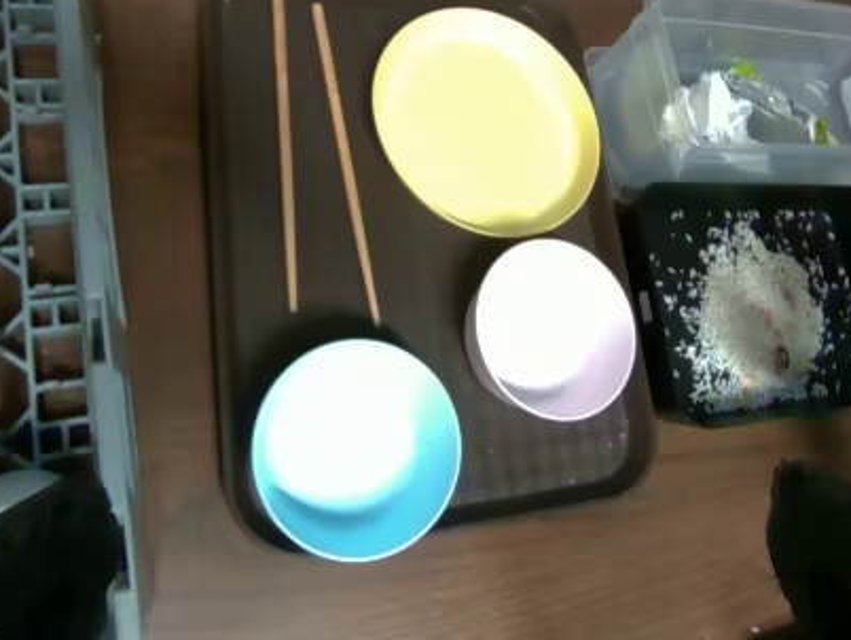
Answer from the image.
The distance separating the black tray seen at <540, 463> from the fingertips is 15.7 inches.
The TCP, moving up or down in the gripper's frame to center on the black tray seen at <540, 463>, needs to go 10.2 inches down.
